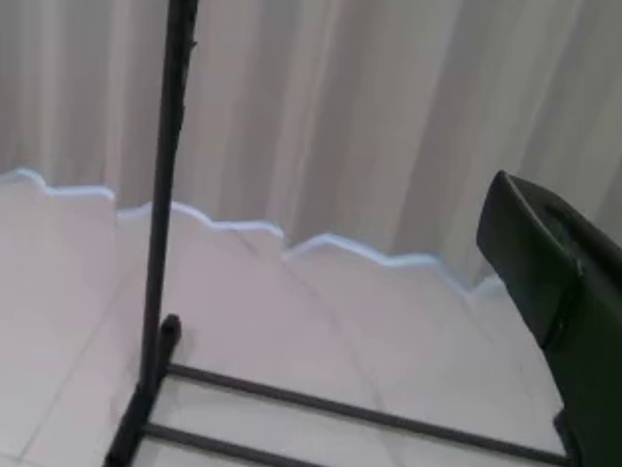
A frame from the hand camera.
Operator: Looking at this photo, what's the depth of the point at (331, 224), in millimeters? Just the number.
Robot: 1571
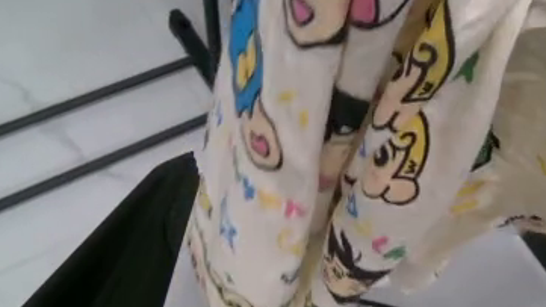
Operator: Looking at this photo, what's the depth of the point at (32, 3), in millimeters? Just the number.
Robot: 1119
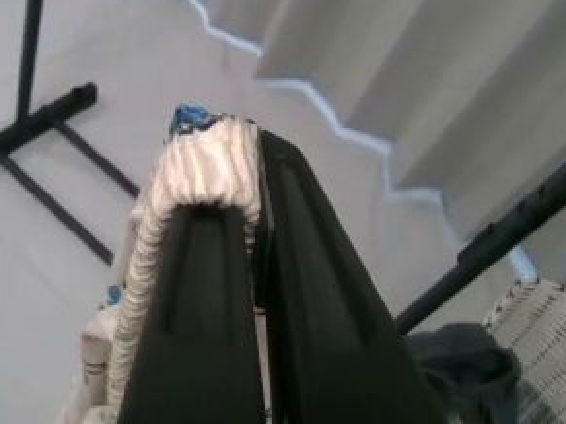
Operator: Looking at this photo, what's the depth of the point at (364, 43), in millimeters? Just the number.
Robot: 1382
